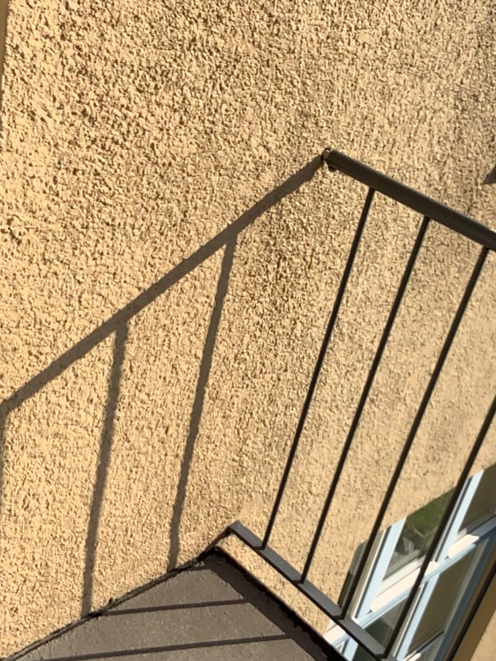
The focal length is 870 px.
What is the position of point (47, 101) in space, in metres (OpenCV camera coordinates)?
(-0.27, -0.31, 1.21)

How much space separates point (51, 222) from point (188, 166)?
0.27 metres

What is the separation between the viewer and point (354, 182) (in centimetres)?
182

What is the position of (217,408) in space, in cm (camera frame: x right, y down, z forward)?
(-7, 17, 185)

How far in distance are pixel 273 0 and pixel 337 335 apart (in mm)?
865

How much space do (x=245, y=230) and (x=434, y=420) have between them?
1.47m

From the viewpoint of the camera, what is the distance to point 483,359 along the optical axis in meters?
2.67

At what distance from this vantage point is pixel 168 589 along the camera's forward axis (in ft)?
6.51

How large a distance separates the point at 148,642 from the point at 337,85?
3.98 feet

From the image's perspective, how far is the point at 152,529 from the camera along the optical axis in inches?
75.4

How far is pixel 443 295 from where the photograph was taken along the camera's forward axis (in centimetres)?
232

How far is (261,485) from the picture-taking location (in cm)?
215

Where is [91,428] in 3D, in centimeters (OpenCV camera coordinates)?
(-29, 18, 161)

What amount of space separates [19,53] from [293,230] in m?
0.72

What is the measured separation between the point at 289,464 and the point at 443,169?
82 centimetres

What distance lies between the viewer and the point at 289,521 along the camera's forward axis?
2343 mm

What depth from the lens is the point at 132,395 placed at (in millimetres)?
1644

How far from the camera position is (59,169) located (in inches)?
50.4
